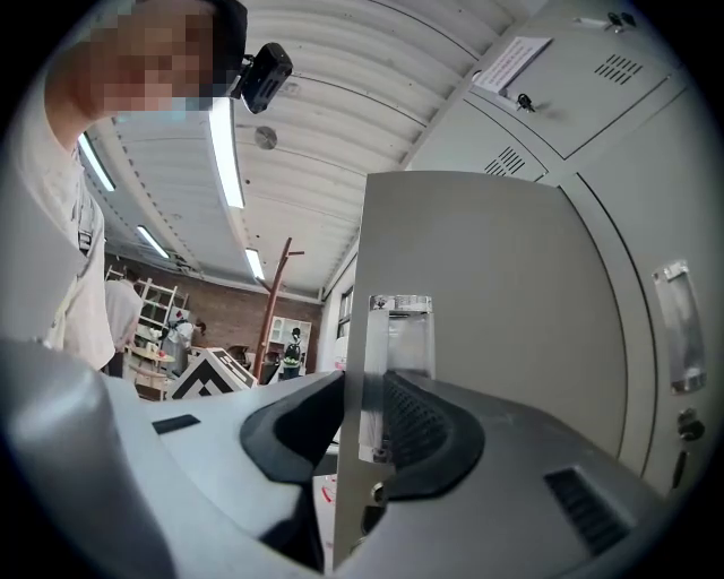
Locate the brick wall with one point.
(232, 312)

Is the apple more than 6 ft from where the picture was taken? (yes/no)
There isn't an apple in this view.

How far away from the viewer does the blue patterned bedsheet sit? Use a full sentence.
I can't spot any blue patterned bedsheet.

